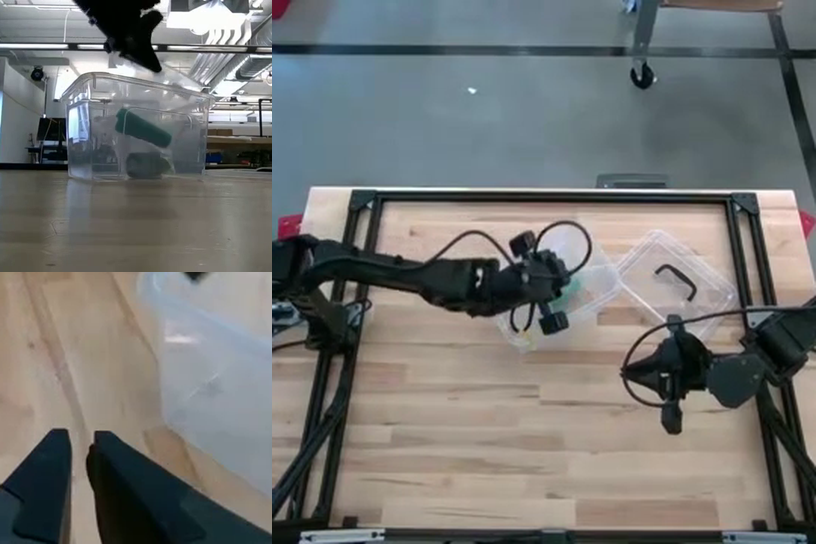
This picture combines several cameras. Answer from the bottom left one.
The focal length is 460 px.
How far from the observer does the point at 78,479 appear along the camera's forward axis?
0.38 meters

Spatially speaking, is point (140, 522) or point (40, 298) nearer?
point (140, 522)

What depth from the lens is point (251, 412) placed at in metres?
0.32

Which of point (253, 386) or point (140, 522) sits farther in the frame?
point (253, 386)

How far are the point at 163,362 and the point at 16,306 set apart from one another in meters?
0.25

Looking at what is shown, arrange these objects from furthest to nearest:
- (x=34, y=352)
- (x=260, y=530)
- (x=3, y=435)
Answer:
(x=34, y=352) → (x=3, y=435) → (x=260, y=530)

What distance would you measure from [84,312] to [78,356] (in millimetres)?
72

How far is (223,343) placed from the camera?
27.9cm

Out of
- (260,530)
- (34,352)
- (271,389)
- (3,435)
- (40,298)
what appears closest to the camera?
(260,530)

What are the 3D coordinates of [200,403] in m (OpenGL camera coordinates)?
(0.045, 0.004, -0.357)

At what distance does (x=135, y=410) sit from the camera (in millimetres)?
426

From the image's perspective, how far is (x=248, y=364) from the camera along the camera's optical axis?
0.29m

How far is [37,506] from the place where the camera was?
2.71 inches

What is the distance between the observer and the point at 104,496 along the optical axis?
9.3cm

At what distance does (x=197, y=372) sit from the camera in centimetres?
33.1

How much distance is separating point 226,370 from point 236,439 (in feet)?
0.23

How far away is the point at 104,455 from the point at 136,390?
350 millimetres

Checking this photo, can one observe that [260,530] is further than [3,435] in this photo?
No

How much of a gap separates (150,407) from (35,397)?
108 millimetres

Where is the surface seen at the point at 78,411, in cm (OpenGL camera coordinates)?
(-5.4, -0.3, -42.4)

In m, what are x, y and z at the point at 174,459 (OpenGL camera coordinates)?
(0.029, -0.041, -0.393)

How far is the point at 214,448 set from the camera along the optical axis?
387 mm

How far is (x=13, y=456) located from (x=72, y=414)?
0.222 feet
